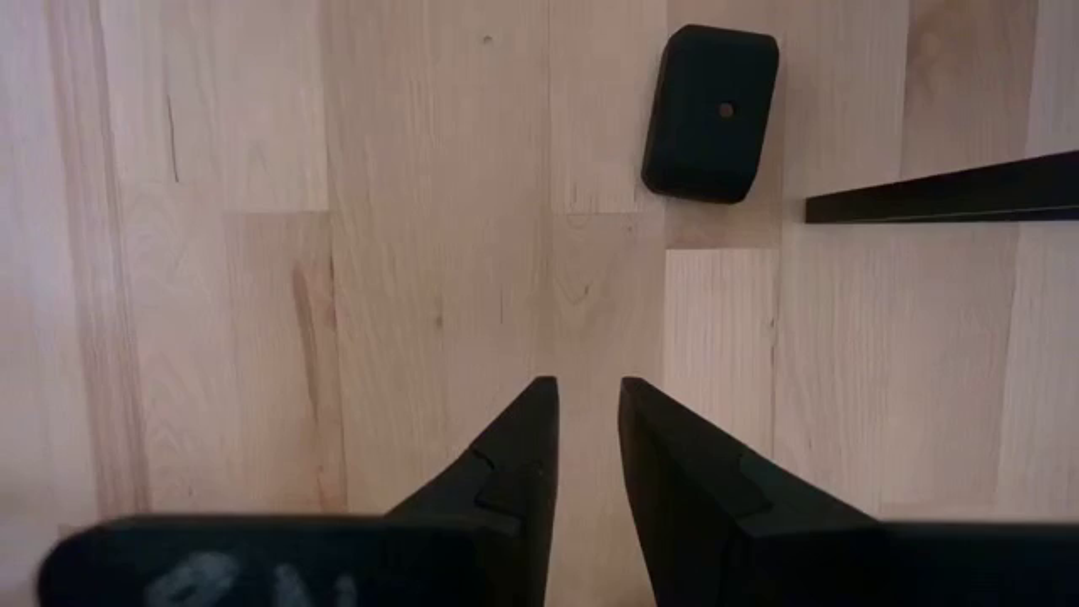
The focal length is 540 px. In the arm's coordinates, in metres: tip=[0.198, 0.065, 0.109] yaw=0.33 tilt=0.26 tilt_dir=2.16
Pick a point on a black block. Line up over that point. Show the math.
Black block: pixel (708, 112)
Going straight down, the gripper lands at: (582, 316)
Error right in the picture ≈ 0.045 m
Error up in the picture ≈ 0.080 m
Picture right, in the arm's axes = (cos(yaw), sin(yaw)) = (cos(0.33), sin(0.33)) = (0.946, 0.324)
Picture up, in the arm's axes = (-sin(yaw), cos(yaw)) = (-0.324, 0.946)
Move = error right · picture right + error up · picture up = 0.045 · (0.946, 0.324) + 0.080 · (-0.324, 0.946) = (0.017, 0.090) m
New position = tip + move = (0.198, 0.065) + (0.017, 0.090) = (0.215, 0.155) m
Length of the move = √(0.017² + 0.090²) = 0.092 m
Lined up to begin with (within 0.02 m)? 0.092 ≥ 0.02, so no
